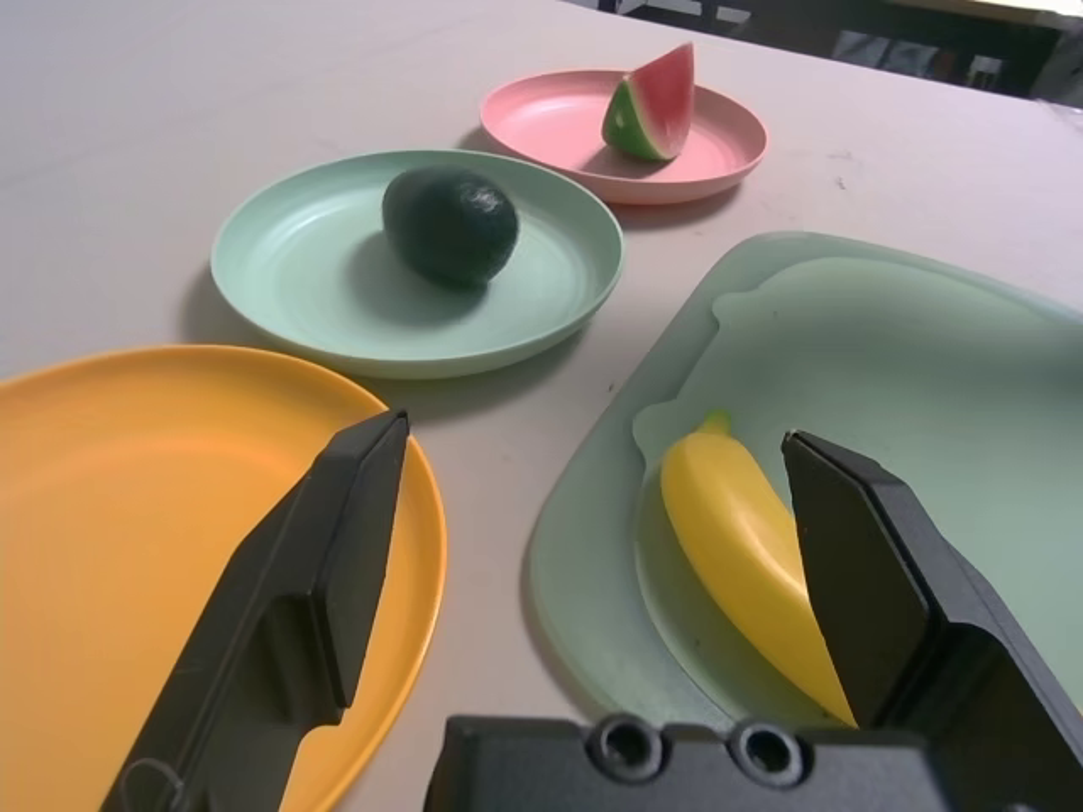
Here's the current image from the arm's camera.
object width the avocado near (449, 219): 6.6 centimetres
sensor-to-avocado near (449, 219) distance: 29.5 centimetres
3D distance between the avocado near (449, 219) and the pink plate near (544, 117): 23.3 centimetres
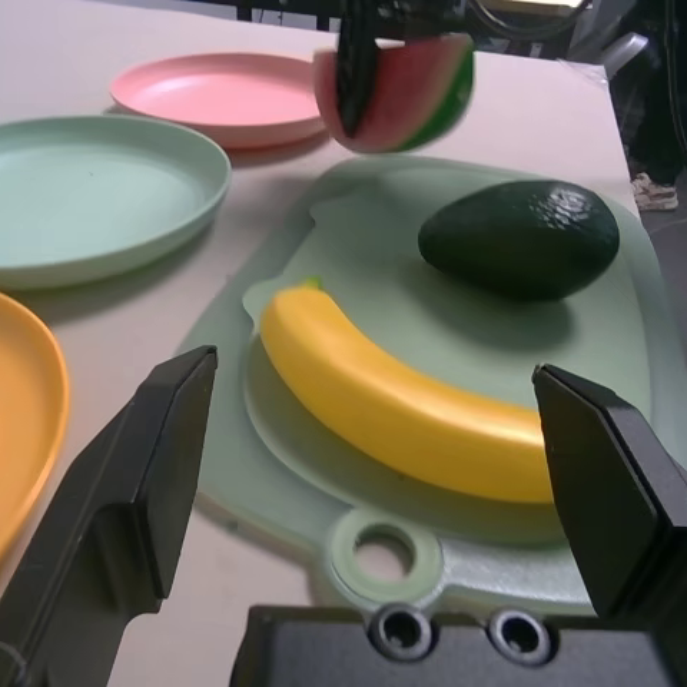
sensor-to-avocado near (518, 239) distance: 24.7 centimetres
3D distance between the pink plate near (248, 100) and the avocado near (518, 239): 32.7 centimetres
